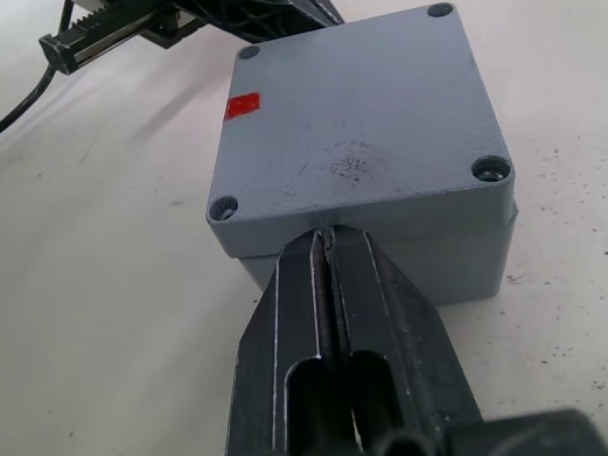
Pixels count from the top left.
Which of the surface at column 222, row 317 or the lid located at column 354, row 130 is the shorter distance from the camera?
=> The lid located at column 354, row 130
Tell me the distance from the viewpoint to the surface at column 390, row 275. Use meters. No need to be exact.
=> Approximately 0.08 meters
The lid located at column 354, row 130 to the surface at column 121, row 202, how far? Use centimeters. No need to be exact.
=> Approximately 12 centimeters
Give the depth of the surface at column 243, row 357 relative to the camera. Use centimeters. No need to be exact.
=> Approximately 7 centimeters
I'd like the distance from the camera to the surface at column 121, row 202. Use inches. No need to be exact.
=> Approximately 7 inches
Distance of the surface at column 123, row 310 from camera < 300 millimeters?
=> Yes
